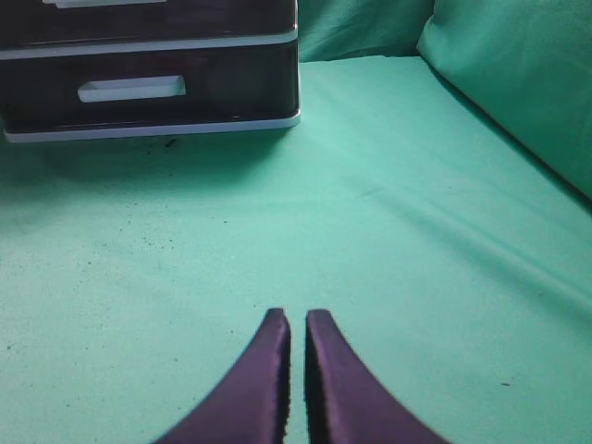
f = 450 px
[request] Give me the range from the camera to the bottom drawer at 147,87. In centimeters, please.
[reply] About 45.1cm from the camera.
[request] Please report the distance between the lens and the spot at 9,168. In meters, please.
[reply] I'd say 0.471m.
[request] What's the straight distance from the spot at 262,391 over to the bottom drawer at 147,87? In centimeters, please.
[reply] 42.7cm
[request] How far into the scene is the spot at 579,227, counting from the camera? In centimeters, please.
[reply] Its depth is about 35.3cm.
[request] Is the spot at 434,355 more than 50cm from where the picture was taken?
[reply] No
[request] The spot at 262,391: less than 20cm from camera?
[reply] Yes
